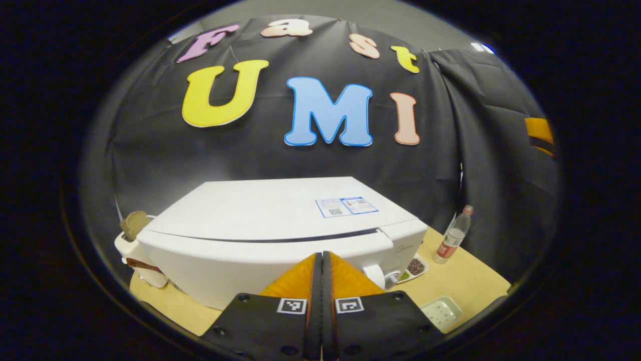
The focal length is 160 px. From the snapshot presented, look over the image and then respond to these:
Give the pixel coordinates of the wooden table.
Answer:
(466,280)

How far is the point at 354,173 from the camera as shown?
0.683 metres

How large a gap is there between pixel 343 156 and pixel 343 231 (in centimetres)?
50.4

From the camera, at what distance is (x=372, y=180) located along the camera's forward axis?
711 mm

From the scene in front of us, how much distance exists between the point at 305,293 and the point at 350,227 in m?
0.132

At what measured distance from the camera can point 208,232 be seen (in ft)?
0.528

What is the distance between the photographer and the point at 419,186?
0.759m

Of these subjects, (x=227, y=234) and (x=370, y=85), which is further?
(x=370, y=85)

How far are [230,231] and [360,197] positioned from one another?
0.233 metres

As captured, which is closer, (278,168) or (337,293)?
(337,293)

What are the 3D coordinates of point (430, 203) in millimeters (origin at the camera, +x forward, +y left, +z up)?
(792, -663, -132)

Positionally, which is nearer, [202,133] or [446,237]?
[446,237]

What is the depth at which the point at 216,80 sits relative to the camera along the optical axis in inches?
15.45

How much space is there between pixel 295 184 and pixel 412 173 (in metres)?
0.657

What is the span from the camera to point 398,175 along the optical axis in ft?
2.364

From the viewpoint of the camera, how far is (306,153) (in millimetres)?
601

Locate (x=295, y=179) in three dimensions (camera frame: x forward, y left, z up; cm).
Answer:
(41.2, 6.4, 1.4)

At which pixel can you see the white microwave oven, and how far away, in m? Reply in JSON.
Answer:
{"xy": [270, 210], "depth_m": 0.239}

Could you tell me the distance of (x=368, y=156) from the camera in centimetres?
67.8
